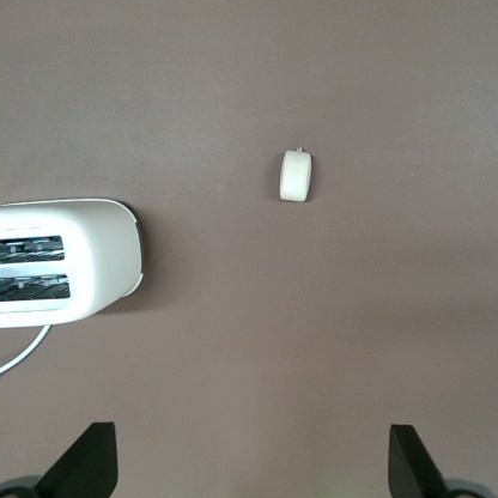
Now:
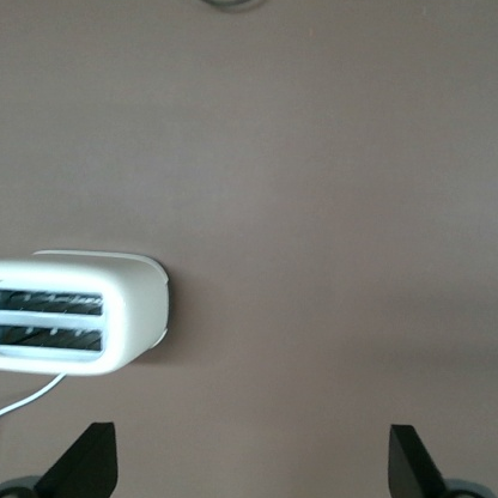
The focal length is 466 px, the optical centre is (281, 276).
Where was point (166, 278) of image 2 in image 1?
[135, 218]
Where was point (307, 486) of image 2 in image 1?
[309, 416]
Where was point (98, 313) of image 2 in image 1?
[61, 257]
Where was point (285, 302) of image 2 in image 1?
[264, 229]
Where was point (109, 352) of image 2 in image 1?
[79, 298]
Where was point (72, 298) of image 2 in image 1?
[35, 247]
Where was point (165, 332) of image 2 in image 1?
[142, 275]
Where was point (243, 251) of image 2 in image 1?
[213, 180]
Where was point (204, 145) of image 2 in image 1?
[154, 67]
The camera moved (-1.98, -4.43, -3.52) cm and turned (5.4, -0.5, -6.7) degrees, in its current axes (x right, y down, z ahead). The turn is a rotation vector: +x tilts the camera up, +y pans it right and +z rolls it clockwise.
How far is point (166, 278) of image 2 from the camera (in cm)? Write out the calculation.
Match in image 1: (135, 218)
Lens distortion: small
Without the rotation = (135, 218) rotated by (-5.4, 0.5, 6.7) degrees = (146, 246)
Parallax in y = 246 - 278 = -32 px
Pixels from centre = 246 - 276 = -30 px
Depth = (focal length * move down - pixels from centre * move ahead) / parallax = (466 * (-4.43) - (-30) * (-3.52)) / (-32) = (-2064.38 - 105.6) / (-32) = -2169.98 / (-32) = 67.8 cm
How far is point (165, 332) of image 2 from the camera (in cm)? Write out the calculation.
Match in image 1: (142, 275)
Lens distortion: small
Without the rotation = (142, 275) rotated by (-5.4, 0.5, 6.7) degrees = (145, 303)
Parallax in y = 303 - 332 = -29 px
Pixels from centre = 303 - 276 = 27 px
Depth = (focal length * move down - pixels from centre * move ahead) / parallax = (466 * (-4.43) - 27 * (-3.52)) / (-29) = (-2064.38 - (-95.04)) / (-29) = -1969.34 / (-29) = 67.9 cm
